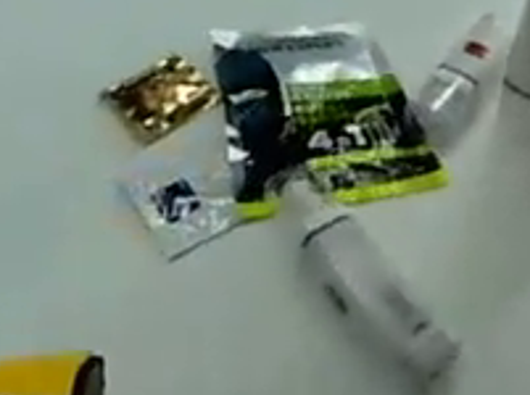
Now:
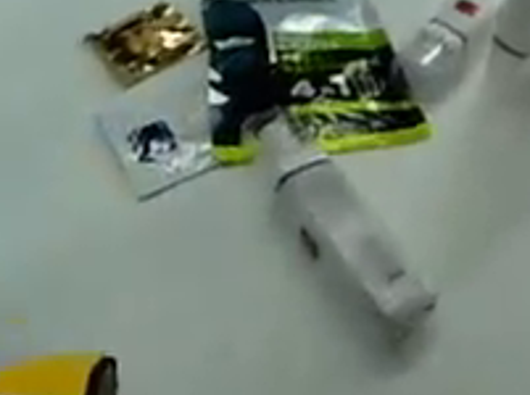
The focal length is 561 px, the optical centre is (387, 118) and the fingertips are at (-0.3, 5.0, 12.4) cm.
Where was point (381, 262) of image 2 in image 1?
[405, 312]
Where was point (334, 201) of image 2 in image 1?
[356, 254]
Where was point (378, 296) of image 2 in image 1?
[404, 347]
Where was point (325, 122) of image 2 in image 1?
[342, 173]
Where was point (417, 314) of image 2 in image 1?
[442, 363]
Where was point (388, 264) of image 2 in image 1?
[412, 315]
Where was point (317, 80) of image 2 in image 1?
[333, 130]
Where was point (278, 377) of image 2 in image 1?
out of view
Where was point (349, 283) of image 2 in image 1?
[375, 336]
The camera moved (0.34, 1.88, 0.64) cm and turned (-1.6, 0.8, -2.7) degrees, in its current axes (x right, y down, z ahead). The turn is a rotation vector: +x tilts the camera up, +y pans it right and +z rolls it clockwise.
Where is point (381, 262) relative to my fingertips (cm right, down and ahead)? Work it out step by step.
In image 1: (405, 312)
Lens distortion: too large to triangulate
Depth by eye ~ 21.8 cm
Right of the camera = (x - centre x) * depth / focal length = (381 - 387) * 21.8 / 561 = -0.2 cm
Down from the camera = (y - centre y) * depth / focal length = (262 - 118) * 21.8 / 561 = 5.6 cm
From the fingertips = (right, down, depth) - fingertips = (-0.2, 5.6, 21.8) - (-0.3, 5.0, 12.4) = (0.1, 0.6, 9.4) cm
Between the fingers? no
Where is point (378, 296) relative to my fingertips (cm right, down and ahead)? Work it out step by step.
In image 1: (404, 347)
Lens distortion: too large to triangulate
Depth by eye ~ 21.1 cm
Right of the camera ~ -0.3 cm
Down from the camera ~ 6.9 cm
From the fingertips = (right, down, depth) - fingertips = (-0.3, 6.9, 21.1) - (-0.3, 5.0, 12.4) = (0.0, 1.9, 8.7) cm
Between the fingers? no
